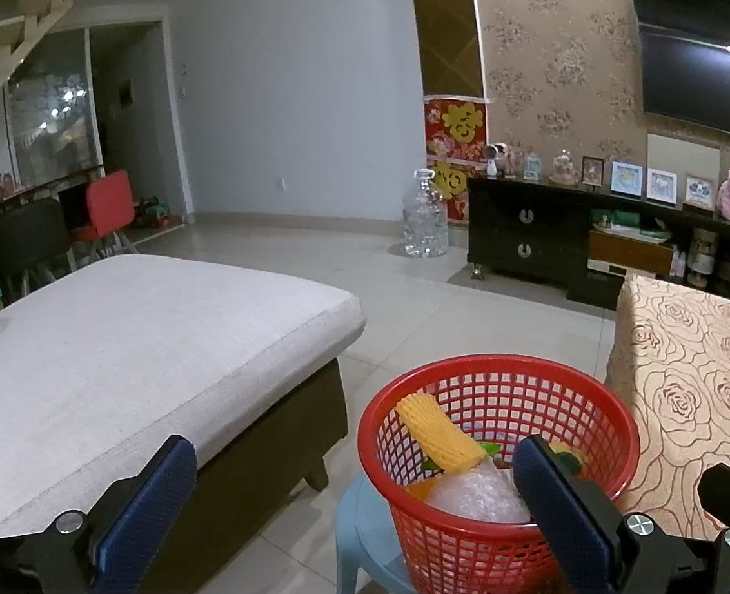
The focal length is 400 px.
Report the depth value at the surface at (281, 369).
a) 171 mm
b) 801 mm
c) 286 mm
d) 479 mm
d
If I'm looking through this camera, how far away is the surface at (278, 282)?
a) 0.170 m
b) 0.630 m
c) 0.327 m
b
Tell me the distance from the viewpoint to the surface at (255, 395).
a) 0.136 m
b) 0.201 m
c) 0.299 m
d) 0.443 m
d
